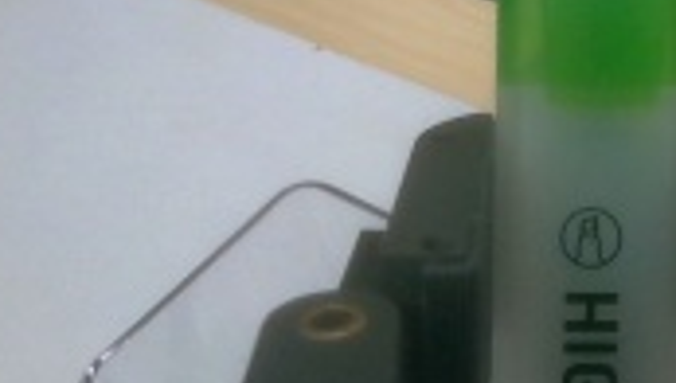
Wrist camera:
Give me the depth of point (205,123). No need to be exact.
14 in
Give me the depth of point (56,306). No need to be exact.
12 in
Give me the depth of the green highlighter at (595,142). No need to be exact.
3 in
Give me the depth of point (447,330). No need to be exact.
3 in
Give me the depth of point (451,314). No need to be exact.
3 in
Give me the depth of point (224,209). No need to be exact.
13 in
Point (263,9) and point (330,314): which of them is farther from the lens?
Point (263,9)
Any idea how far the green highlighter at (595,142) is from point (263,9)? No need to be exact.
16 in
